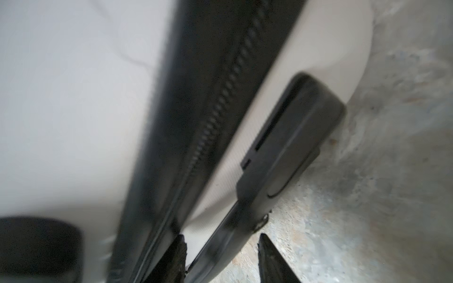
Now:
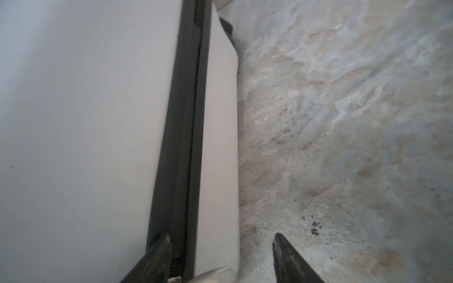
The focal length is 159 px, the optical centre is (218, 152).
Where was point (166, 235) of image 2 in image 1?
on the gripper
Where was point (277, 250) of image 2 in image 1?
on the gripper
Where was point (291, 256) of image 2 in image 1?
on the gripper
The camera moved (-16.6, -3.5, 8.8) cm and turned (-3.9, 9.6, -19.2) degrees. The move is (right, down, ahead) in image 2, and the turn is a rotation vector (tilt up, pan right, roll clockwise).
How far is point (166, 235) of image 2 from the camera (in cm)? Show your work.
Same point in image 1: it moves with the camera, so can't triangulate
Depth ≈ 9.0 cm
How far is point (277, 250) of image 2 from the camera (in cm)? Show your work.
Same point in image 1: it moves with the camera, so can't triangulate
Depth ≈ 8.5 cm
